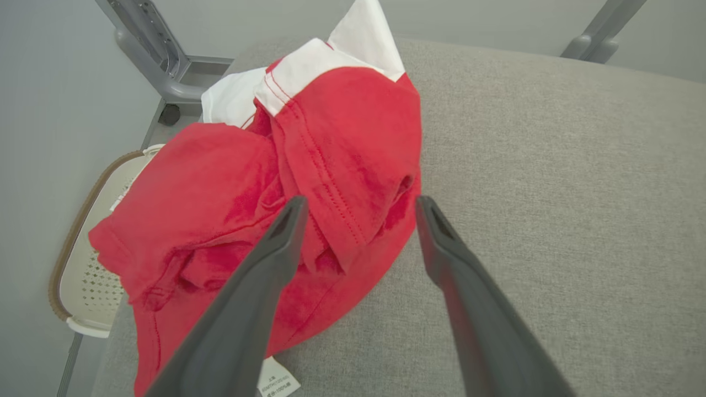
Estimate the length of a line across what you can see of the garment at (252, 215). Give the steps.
Actual size ≈ 21.6 cm
Edge pixels: (126, 289), (421, 118)
Size in the image = √((421 − 126)² + (289 − 118)²) = 341 px
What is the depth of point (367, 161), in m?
0.141
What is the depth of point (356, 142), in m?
0.143
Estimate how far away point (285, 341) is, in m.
0.170
